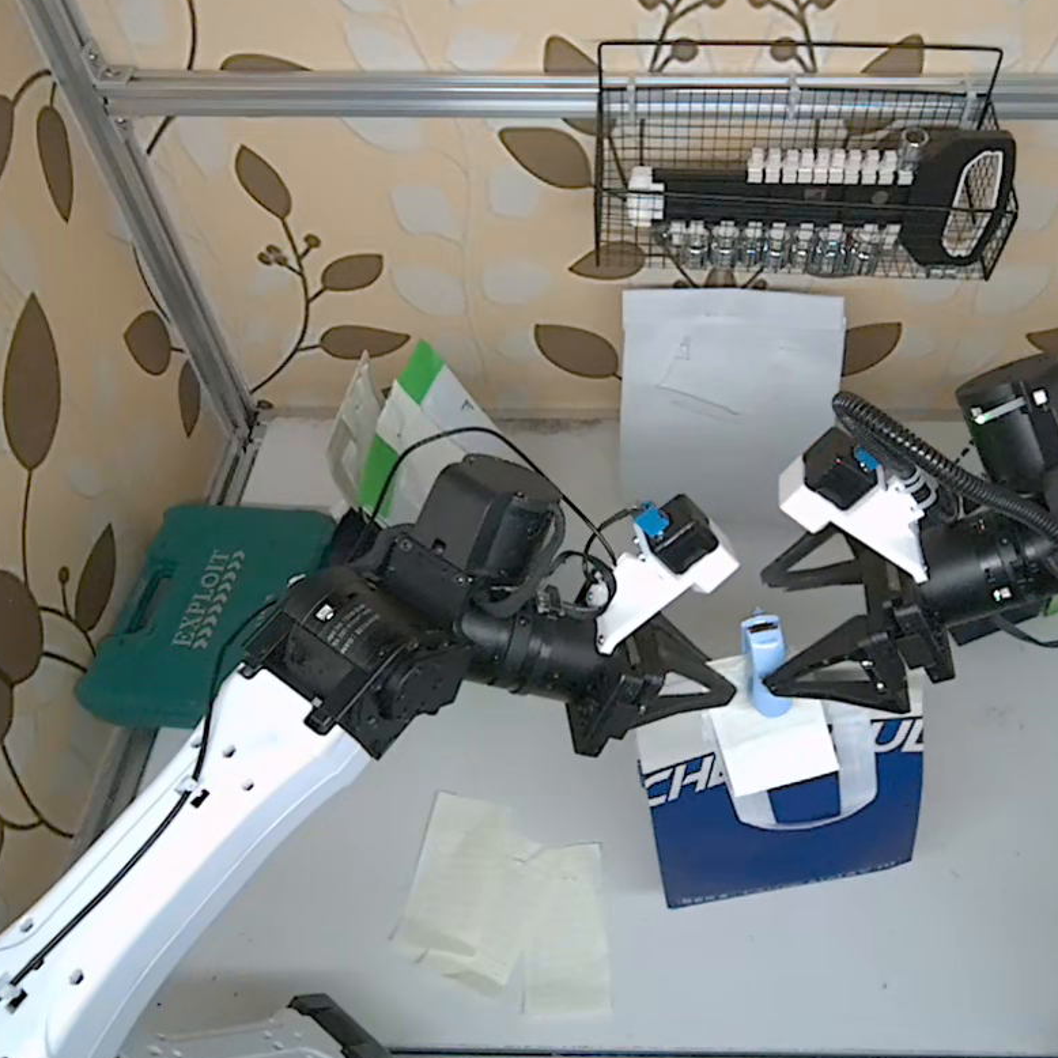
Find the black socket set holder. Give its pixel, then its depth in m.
(940, 199), 0.856 m
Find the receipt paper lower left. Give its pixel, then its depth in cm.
(554, 895), 87.0 cm
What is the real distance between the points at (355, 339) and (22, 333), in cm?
37.6
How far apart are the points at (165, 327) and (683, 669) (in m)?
0.842
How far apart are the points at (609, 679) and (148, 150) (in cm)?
80.8
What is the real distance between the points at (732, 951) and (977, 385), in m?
0.539
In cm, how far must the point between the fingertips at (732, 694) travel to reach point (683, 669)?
5.7
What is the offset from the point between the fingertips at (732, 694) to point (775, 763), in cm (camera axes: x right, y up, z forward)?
3.0, -5.0, 2.7
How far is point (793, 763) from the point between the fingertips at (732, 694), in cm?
6.8
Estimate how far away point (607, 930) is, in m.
0.847
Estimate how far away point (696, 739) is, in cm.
64.0
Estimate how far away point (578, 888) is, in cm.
87.1
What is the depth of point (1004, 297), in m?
1.127
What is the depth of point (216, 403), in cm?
122.9
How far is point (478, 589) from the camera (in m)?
0.505
